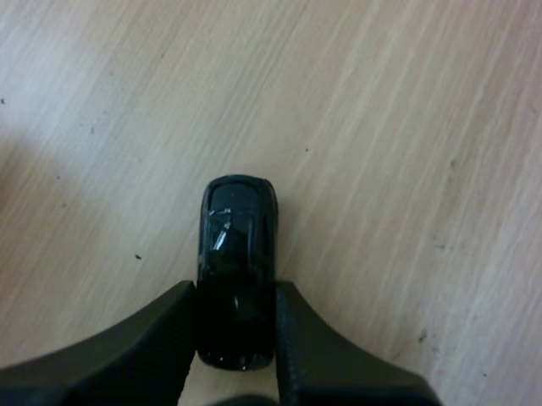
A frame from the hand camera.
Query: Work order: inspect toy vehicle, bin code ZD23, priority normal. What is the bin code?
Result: ZD23
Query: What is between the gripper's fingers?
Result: A black toy car
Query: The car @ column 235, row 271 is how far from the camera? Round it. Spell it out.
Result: four inches
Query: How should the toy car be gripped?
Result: Gently, by its sides
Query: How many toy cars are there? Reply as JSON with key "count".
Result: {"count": 1}
